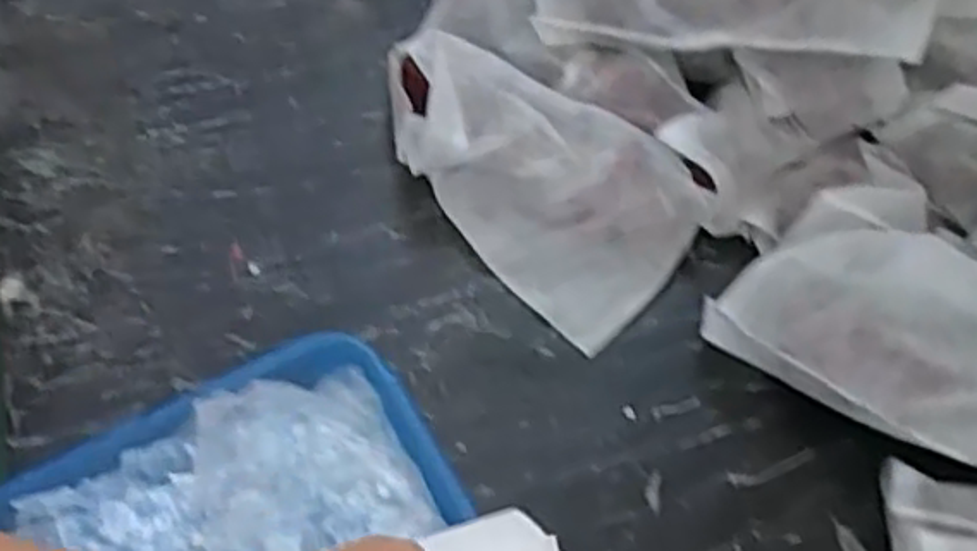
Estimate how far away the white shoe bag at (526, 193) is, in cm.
79.5
